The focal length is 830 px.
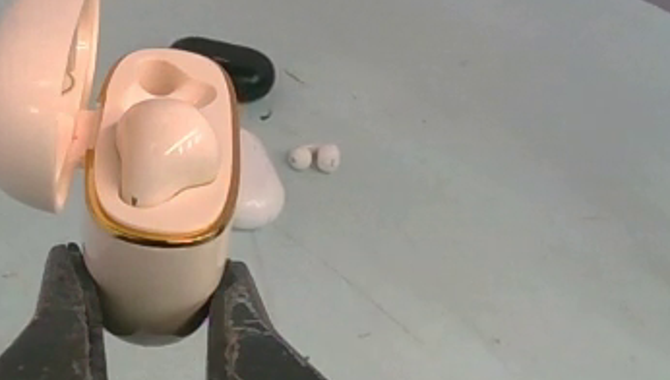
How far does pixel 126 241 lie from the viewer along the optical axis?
0.359 ft

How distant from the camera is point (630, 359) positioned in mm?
422

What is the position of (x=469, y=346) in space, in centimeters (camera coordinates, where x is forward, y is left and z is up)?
(40.2, -6.0, -7.2)

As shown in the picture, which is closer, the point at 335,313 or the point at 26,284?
the point at 26,284

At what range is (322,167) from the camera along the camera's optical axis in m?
0.465

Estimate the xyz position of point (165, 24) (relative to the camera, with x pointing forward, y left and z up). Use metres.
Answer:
(0.545, 0.114, 0.111)

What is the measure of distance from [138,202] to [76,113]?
1.5 cm

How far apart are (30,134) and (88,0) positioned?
0.103 ft

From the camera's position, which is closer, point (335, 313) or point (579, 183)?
point (335, 313)

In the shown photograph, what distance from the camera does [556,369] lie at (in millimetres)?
405

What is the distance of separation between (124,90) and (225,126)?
0.67 inches

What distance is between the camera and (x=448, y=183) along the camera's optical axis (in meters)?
0.487

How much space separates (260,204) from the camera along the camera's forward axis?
0.413 meters

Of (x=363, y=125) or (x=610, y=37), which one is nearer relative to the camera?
(x=363, y=125)

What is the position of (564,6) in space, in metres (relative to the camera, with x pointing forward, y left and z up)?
(0.681, -0.173, 0.142)

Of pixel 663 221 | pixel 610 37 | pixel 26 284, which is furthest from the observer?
pixel 610 37

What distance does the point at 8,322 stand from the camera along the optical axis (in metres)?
0.345

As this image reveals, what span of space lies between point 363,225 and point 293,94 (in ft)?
0.371

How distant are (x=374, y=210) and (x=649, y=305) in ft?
0.470

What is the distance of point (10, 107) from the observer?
103 millimetres

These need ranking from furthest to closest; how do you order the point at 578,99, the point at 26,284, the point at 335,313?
the point at 578,99, the point at 335,313, the point at 26,284

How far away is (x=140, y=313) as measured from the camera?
0.118m

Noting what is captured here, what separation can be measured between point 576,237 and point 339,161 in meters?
0.132
